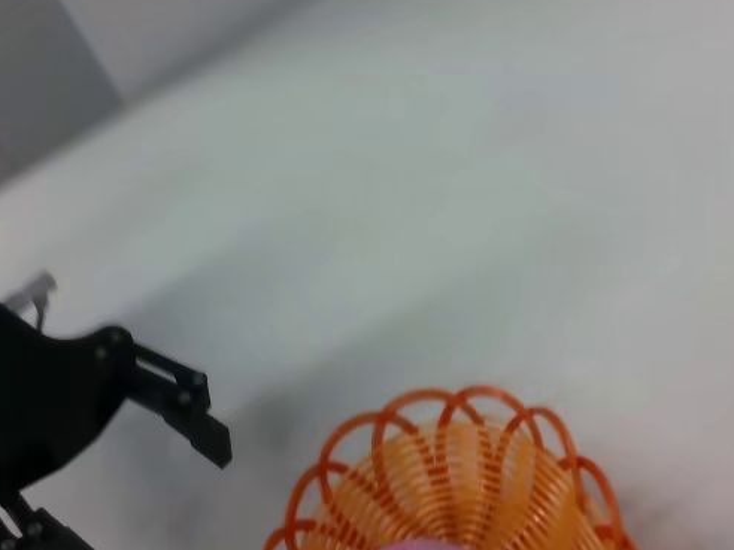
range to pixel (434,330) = 443 mm.
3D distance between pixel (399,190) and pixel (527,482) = 248 mm.
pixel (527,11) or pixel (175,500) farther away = Pixel (527,11).
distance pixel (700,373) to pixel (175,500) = 240 mm.
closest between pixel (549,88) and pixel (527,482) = Pixel (527,482).
